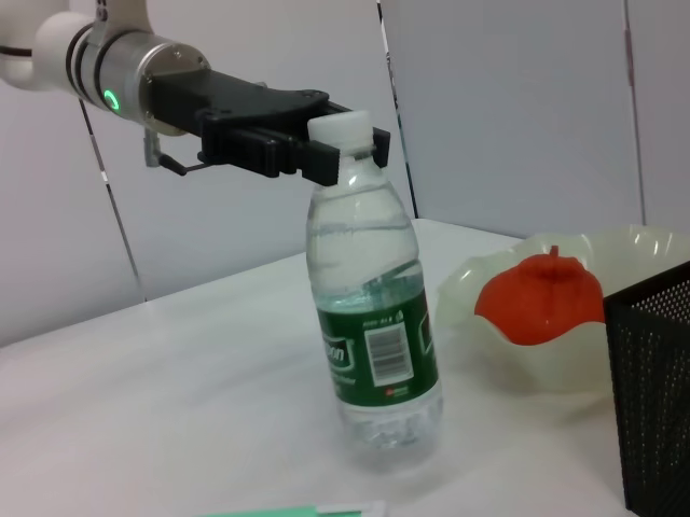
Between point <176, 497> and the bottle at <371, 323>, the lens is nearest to the bottle at <371, 323>.
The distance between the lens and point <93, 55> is 38.7 cm.
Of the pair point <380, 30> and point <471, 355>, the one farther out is point <380, 30>.
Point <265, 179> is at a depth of 87.9 cm.
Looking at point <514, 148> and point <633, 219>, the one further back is point <514, 148>.
